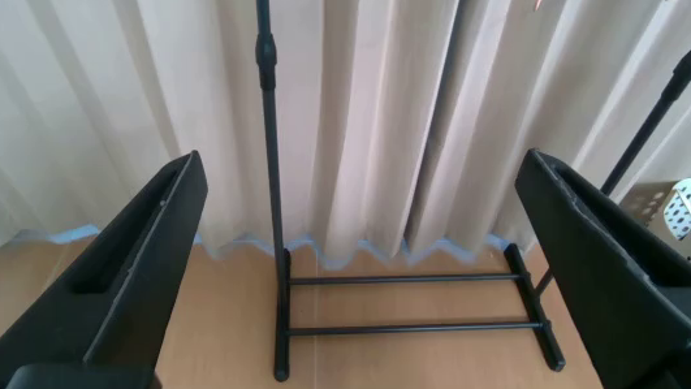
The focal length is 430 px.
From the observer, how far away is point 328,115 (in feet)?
3.404

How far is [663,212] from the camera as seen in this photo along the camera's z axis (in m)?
1.230

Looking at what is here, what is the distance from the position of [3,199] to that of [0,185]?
83mm

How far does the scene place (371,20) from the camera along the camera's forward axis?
85.4 centimetres

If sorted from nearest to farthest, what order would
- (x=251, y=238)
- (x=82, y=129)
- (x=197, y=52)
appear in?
(x=197, y=52), (x=82, y=129), (x=251, y=238)

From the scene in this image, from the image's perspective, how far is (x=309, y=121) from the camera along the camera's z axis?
1072 mm

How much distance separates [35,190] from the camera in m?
1.230

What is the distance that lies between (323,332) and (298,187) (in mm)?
423

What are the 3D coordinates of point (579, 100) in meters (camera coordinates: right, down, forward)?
(0.569, -0.230, 1.048)

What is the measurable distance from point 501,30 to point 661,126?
54.1 cm

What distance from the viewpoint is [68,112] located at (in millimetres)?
1010

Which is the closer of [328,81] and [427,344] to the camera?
[328,81]

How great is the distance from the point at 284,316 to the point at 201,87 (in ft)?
2.218

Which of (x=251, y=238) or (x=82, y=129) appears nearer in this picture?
(x=82, y=129)

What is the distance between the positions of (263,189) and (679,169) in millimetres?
1219

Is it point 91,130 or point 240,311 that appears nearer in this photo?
point 91,130

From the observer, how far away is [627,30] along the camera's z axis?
90.2 cm

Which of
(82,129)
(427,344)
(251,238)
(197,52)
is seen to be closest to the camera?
(197,52)

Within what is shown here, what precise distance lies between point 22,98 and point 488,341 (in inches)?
54.11

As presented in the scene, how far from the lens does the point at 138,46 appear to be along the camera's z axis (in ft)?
2.865

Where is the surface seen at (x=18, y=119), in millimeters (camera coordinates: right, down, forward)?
(-815, -188, 1022)

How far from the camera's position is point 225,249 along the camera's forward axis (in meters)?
1.426

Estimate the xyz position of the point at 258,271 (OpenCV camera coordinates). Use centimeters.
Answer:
(-28.7, 24.8, 138.5)
